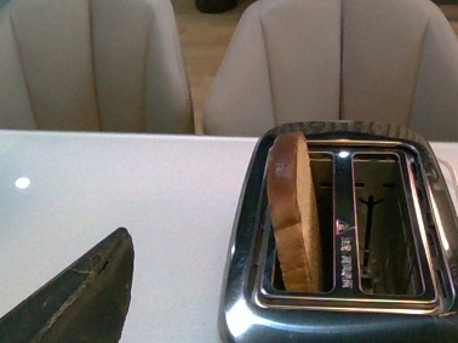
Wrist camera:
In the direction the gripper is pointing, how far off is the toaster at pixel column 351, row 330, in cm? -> I'd say 9.3 centimetres.
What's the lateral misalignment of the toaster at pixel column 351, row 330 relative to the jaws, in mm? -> 24 millimetres right, approximately.
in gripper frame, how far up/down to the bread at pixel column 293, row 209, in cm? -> Move the gripper 10.8 centimetres down.
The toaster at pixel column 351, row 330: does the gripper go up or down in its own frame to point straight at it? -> The gripper should go down.
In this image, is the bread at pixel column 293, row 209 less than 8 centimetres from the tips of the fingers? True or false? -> false
